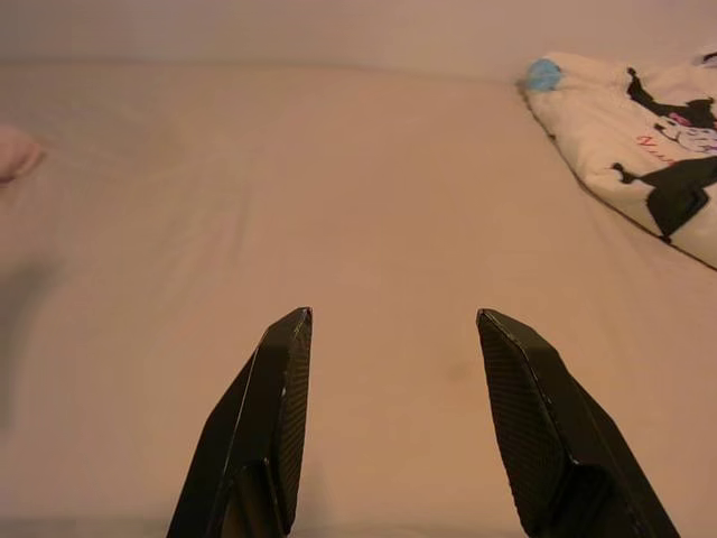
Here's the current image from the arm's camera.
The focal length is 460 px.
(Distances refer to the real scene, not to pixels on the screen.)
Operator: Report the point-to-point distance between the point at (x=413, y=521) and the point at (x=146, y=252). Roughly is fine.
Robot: About 402 mm
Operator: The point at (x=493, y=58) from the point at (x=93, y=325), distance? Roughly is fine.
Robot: About 843 mm
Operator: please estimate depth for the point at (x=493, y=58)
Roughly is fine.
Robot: About 905 mm
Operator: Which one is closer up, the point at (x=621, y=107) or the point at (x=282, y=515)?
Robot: The point at (x=282, y=515)
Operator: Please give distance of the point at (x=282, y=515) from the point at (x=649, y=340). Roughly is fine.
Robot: About 537 mm
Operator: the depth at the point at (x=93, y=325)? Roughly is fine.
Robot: About 460 mm
